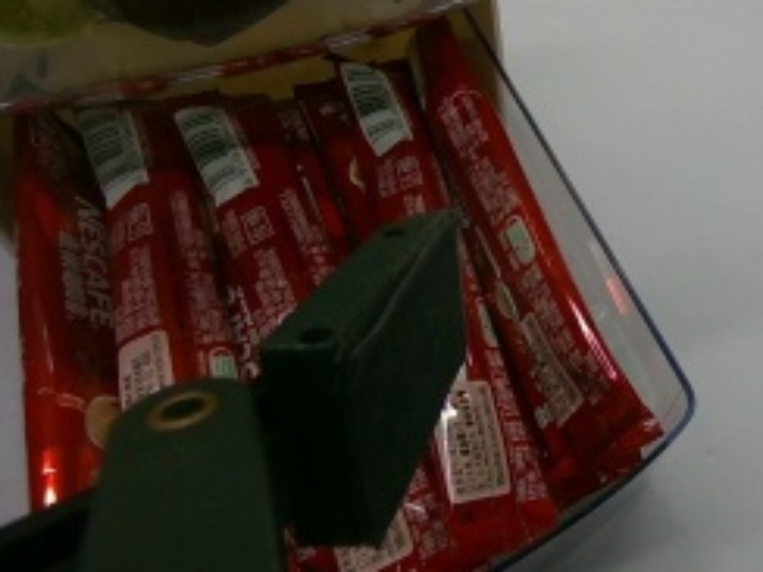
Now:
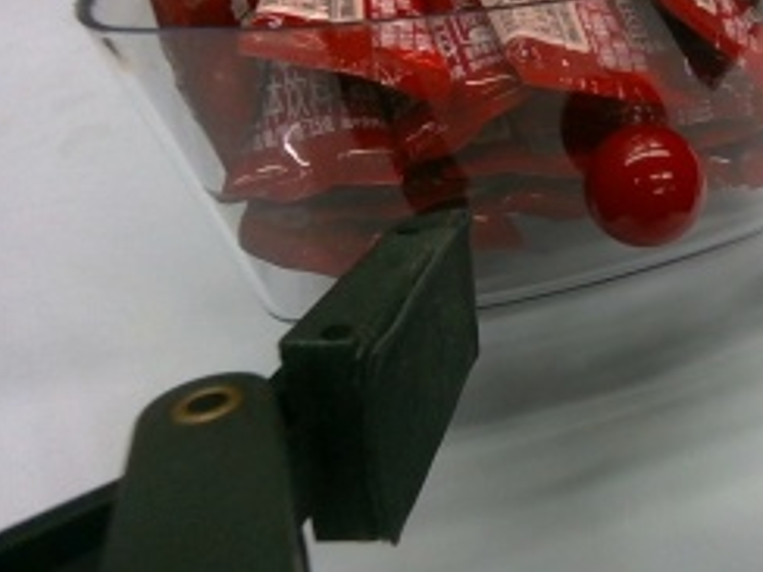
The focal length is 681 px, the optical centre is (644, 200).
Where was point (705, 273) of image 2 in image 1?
hidden
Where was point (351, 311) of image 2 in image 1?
on the gripper
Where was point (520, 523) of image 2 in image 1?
out of view
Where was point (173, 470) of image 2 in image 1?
on the gripper
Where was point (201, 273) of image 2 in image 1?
hidden
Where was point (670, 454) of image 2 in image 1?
out of view
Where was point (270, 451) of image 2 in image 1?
on the gripper
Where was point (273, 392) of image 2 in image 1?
on the gripper
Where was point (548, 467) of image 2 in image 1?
out of view
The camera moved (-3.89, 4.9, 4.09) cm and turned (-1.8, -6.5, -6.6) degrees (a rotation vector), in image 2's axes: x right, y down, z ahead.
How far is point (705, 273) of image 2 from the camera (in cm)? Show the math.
Match in image 1: hidden, so can't triangulate
Depth ≈ 15.7 cm
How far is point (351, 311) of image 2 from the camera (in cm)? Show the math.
Match in image 1: it moves with the camera, so can't triangulate
Depth ≈ 6.9 cm
